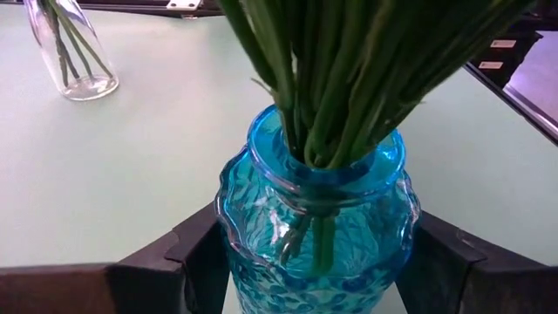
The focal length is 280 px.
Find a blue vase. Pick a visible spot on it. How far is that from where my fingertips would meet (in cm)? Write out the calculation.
Where the fingertips would meet: pixel (308, 209), depth ~ 11.0 cm
Blue vase: pixel (359, 196), depth ~ 6.5 cm
Ahead = object depth - fingertip depth = 6.5 - 11.0 = -4.5 cm
Right of the fingertips ~ 0.8 cm
Down from the fingertips ~ -1.1 cm
Straight-line distance = sqrt(ahead**2 + right**2 + down**2) = sqrt((-4.5)**2 + 0.8**2 + (-1.1)**2) = 4.7 cm
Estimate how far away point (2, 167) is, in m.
0.226
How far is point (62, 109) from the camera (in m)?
0.284
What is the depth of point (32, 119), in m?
0.270
